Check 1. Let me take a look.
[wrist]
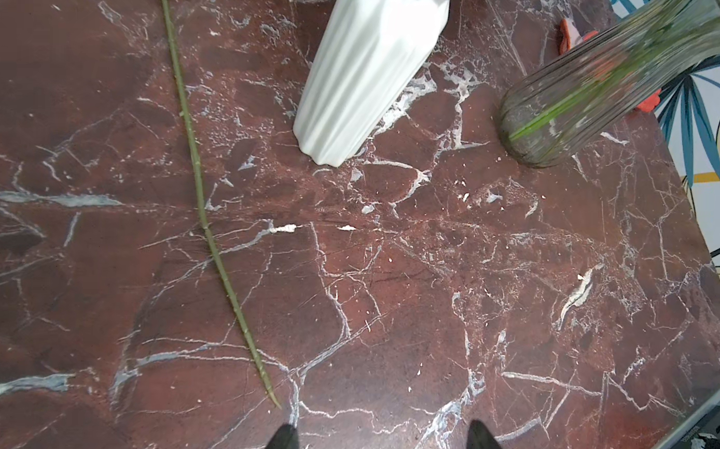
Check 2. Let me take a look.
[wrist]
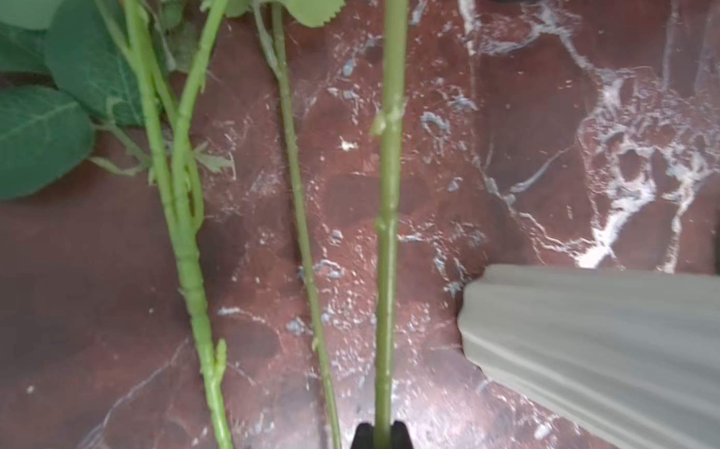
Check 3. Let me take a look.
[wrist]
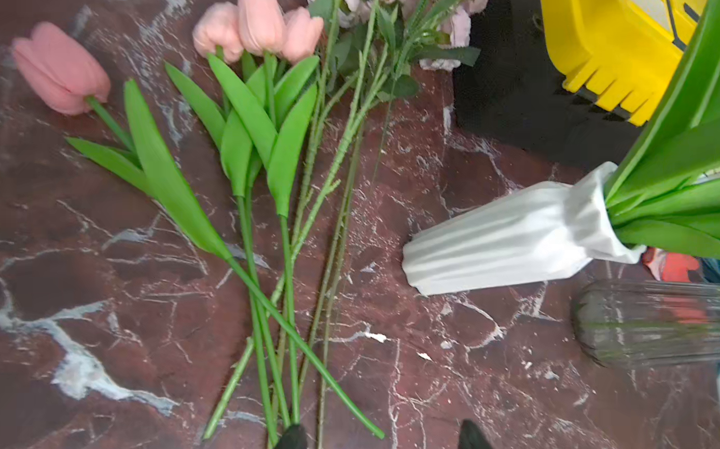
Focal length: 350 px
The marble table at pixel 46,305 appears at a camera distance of 21.5 cm.
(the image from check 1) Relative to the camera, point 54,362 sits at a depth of 21.0 cm.
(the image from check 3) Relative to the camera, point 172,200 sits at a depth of 23.3 cm.
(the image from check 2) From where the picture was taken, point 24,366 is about 12.1 cm away.
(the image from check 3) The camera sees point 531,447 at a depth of 35.0 cm.
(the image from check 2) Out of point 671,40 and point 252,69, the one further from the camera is point 671,40.
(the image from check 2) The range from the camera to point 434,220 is 17.5 cm.
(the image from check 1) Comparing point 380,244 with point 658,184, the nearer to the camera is point 380,244.
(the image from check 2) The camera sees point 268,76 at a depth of 15.1 cm.
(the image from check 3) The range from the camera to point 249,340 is 24.9 cm.
